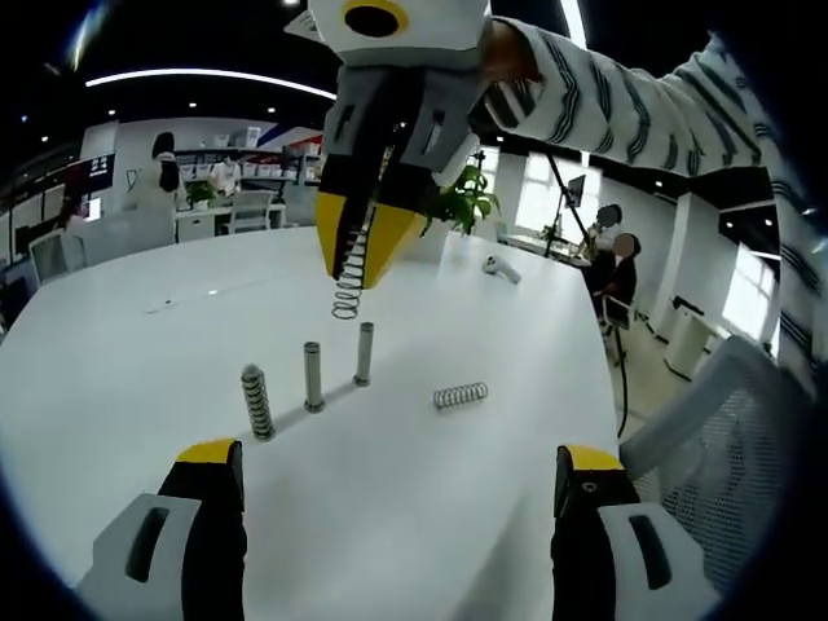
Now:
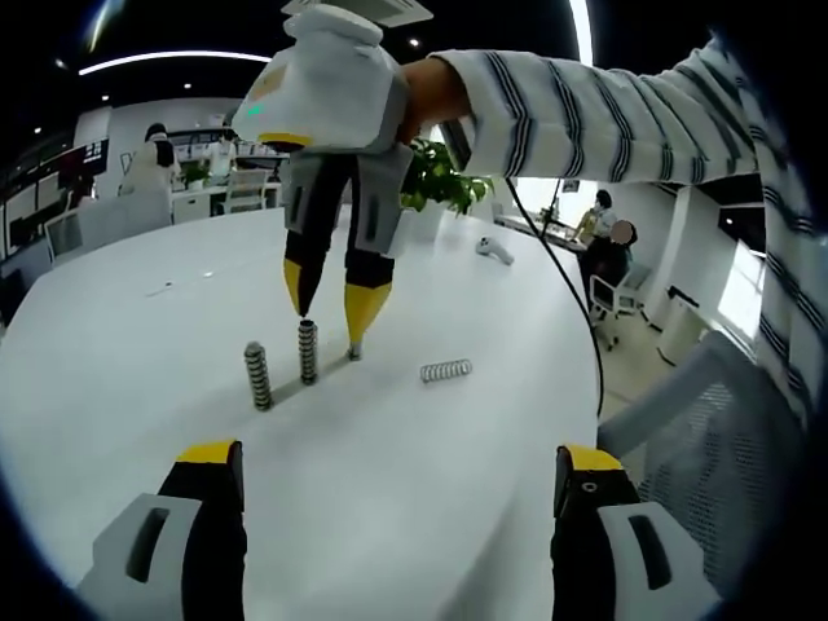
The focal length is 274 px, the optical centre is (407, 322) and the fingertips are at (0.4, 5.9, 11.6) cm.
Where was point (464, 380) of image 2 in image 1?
[479, 404]
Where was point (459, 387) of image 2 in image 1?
[475, 411]
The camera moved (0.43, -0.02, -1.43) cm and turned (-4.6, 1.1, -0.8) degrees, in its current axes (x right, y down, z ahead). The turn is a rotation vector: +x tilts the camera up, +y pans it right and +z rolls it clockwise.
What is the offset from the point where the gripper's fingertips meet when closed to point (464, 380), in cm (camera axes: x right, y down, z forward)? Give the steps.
Match in image 1: (479, 404)
Lens distortion: small
With the camera's turn undone = (479, 404) rotated by (4.6, -1.1, 0.8) degrees = (471, 381)
Shift in x = 471 - 464 = 7 px, too small to triangulate
Estimated depth ≈ 26.5 cm
Right of the camera ≈ 5.7 cm
Down from the camera ≈ 5.8 cm
Offset = (right, down, depth) - fingertips = (5.7, 5.8, 26.5) - (0.4, 5.9, 11.6) = (5.3, -0.1, 14.9) cm
Between the fingers? no
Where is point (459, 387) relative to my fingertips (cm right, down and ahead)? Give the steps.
Match in image 1: (475, 411)
Lens distortion: small
With the camera's turn undone = (475, 411) rotated by (4.6, -1.1, 0.8) degrees = (467, 388)
Shift in x = 467 - 459 = 8 px, too small to triangulate
Estimated depth ≈ 25.5 cm
Right of the camera ≈ 5.1 cm
Down from the camera ≈ 6.2 cm
Offset = (right, down, depth) - fingertips = (5.1, 6.2, 25.5) - (0.4, 5.9, 11.6) = (4.7, 0.3, 13.9) cm
Between the fingers? no
